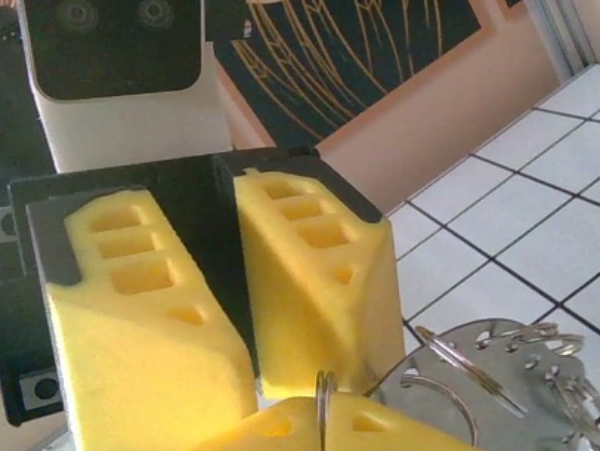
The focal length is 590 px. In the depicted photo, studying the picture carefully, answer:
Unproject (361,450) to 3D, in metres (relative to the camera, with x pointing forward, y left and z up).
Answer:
(0.072, -0.008, -0.028)

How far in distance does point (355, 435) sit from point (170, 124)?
0.11 metres

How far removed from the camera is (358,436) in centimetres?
7.6

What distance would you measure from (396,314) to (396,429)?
0.141 ft

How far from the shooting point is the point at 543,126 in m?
0.68

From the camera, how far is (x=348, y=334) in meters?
0.10

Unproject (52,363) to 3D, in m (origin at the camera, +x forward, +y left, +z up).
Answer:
(0.154, 0.065, -0.036)

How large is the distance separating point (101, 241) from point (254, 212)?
0.108ft

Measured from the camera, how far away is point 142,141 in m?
0.16

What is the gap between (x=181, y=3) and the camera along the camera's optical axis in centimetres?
14.8

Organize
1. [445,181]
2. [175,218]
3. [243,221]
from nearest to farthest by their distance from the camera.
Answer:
[243,221], [175,218], [445,181]

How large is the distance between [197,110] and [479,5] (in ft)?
2.23

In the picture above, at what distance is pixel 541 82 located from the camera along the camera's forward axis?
785mm

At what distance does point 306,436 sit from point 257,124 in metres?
0.67

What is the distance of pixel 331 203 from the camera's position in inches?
5.17

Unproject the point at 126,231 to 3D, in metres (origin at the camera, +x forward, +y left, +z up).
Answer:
(0.118, 0.035, -0.001)

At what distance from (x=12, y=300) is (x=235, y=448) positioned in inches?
3.76

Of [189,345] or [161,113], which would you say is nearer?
[189,345]

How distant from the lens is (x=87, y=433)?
101 mm

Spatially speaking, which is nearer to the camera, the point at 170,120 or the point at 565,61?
the point at 170,120

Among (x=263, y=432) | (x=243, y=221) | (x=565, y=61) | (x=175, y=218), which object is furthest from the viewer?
(x=565, y=61)

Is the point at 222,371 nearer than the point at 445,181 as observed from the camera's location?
Yes

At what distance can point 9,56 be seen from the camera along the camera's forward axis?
20.4 centimetres
